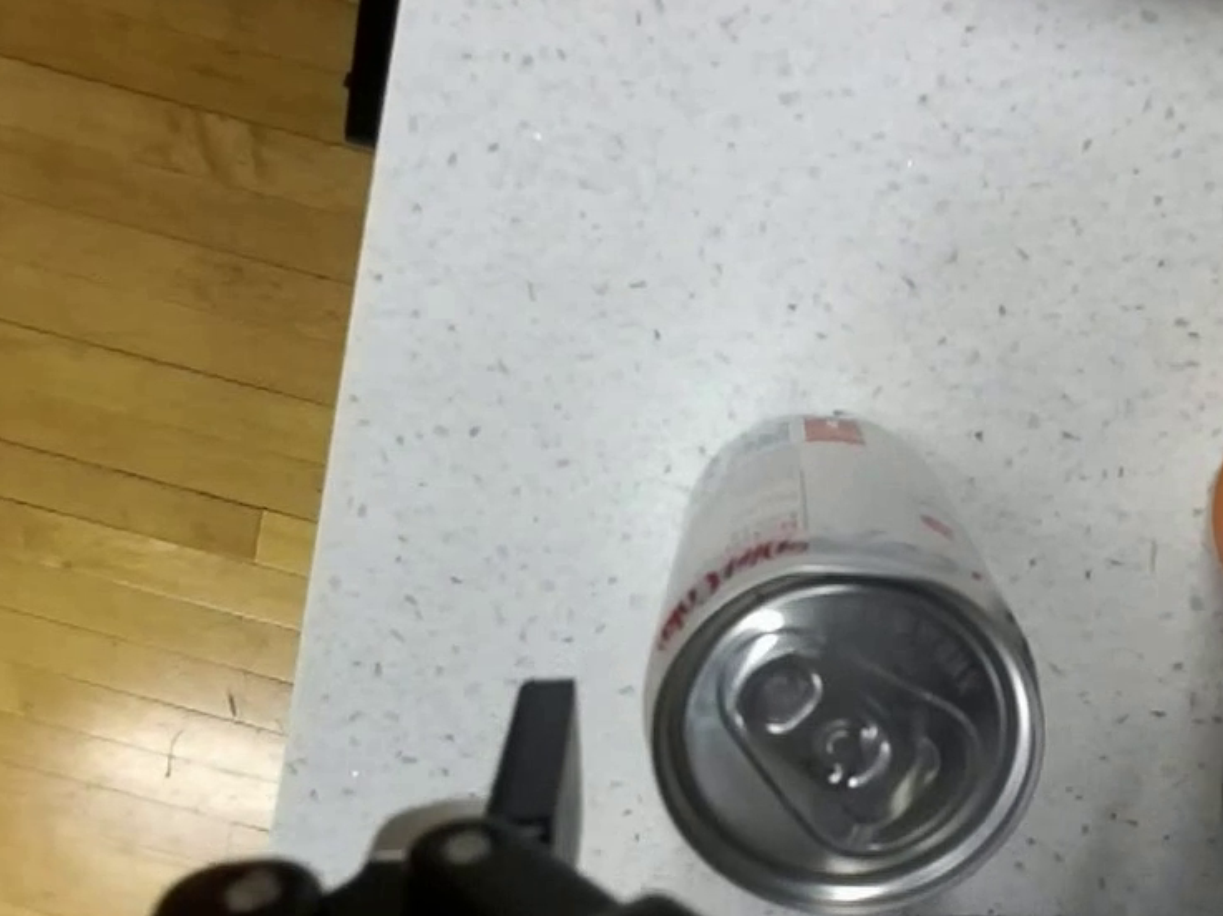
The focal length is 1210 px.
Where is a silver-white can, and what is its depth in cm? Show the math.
Position in the image: (840, 677)
Edges: (649, 663), (1032, 663)
Apparent size = 1032 - 649 = 383 px
True size ≈ 5.2 cm
Distance from the camera = focal length * true size / apparent size = 1210 * 5.2 / 383 = 16.4 cm
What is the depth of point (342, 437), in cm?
26.7
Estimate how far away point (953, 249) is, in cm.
24.6
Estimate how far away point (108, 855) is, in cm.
133.0
